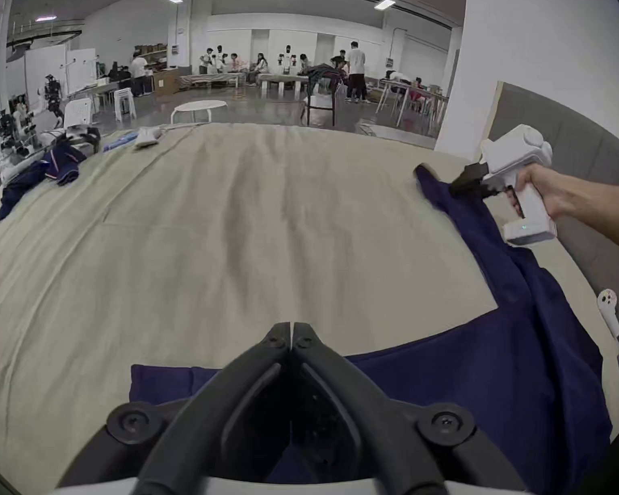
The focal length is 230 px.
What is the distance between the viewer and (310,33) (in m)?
5.264

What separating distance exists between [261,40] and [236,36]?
871 millimetres

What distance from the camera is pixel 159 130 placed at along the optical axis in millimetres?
528

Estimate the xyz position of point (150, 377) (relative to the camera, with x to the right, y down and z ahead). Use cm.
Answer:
(-12.1, 10.5, 13.2)

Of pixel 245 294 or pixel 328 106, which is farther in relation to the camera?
pixel 328 106

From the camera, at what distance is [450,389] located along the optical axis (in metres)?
0.146

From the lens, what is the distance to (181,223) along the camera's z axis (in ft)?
0.877

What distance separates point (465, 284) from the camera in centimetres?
25.8

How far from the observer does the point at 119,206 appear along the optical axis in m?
0.275

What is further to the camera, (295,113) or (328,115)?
(295,113)

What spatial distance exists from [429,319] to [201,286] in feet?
0.767

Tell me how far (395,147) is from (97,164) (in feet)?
2.810

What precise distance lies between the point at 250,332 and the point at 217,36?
8930 mm

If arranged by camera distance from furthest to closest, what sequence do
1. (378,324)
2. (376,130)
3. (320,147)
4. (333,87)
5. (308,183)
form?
(376,130)
(333,87)
(320,147)
(308,183)
(378,324)

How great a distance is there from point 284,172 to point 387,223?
0.205m

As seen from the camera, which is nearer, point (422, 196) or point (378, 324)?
point (378, 324)

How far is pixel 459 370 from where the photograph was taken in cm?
15.8

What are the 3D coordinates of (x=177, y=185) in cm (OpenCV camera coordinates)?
(-22.1, -10.3, 33.3)

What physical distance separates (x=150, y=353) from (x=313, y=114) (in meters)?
2.933

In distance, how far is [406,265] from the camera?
269 mm

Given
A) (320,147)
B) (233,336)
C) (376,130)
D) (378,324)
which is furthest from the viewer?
(376,130)

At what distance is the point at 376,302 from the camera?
0.224 m

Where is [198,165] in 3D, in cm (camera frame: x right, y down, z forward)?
(-21.7, -16.0, 39.5)
